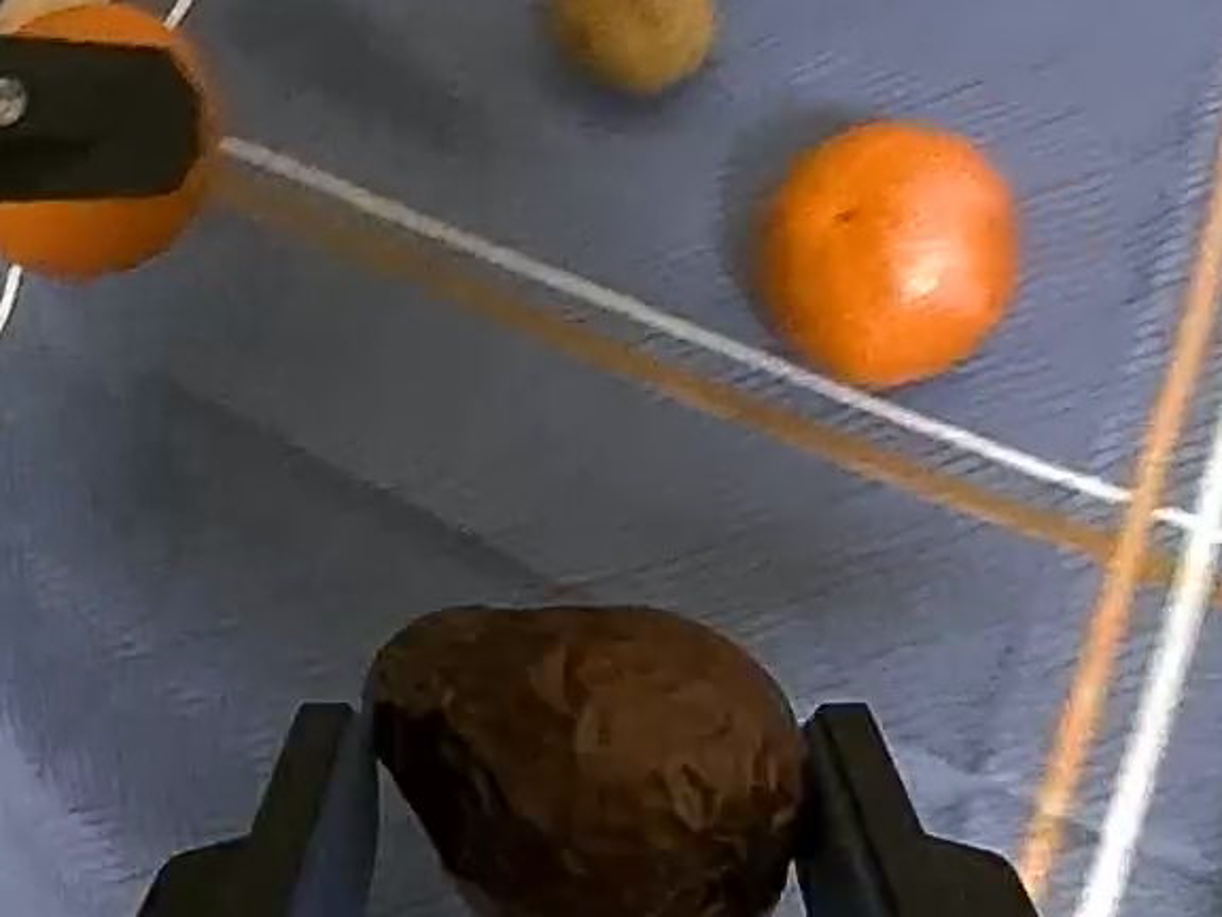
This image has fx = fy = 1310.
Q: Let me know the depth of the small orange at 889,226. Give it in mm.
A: 163
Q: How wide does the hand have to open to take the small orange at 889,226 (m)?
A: 0.035
